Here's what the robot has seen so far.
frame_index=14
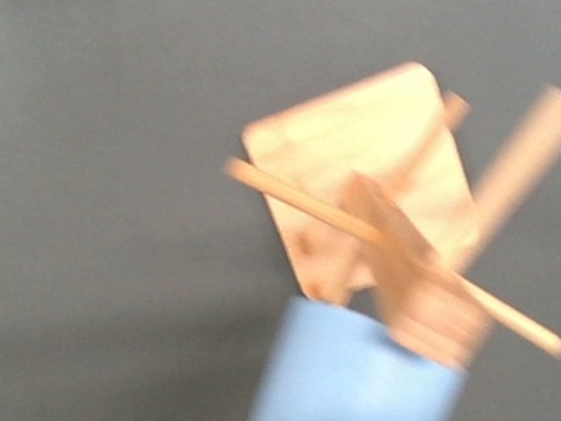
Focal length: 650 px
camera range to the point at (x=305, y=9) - 0.536 meters.
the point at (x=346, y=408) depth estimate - 0.246 meters.
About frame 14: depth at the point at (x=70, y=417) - 0.604 meters.
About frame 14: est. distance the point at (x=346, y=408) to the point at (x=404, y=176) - 0.326 meters.
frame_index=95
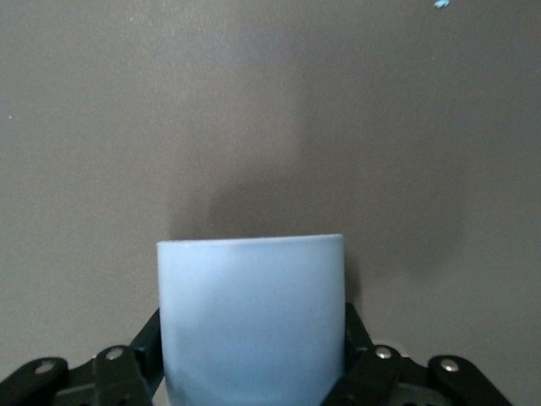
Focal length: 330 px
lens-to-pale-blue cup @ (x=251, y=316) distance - 0.101 meters.
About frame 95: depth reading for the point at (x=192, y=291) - 0.105 meters.
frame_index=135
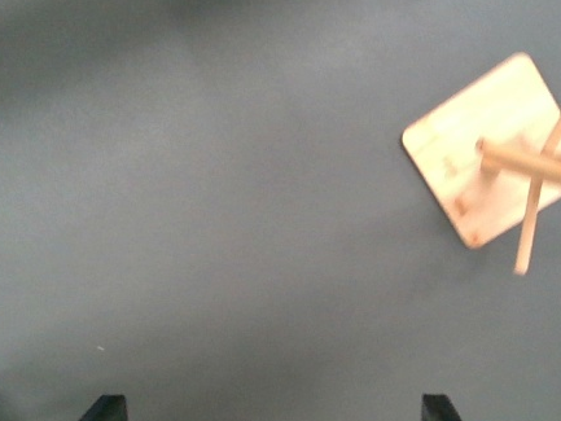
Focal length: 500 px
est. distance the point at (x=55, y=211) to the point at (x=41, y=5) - 0.233 meters.
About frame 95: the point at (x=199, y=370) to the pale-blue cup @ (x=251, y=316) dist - 0.025 meters.
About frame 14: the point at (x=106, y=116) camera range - 0.555 meters.
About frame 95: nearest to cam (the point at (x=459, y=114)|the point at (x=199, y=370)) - The point at (x=199, y=370).
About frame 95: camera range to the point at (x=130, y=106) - 0.176 meters.
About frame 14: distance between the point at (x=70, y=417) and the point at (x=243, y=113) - 0.328 meters.
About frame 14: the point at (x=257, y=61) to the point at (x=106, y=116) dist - 0.135 meters.
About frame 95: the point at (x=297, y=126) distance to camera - 0.175 meters.
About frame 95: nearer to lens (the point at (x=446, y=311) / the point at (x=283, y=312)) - The point at (x=283, y=312).
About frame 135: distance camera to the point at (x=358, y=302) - 0.607 meters.
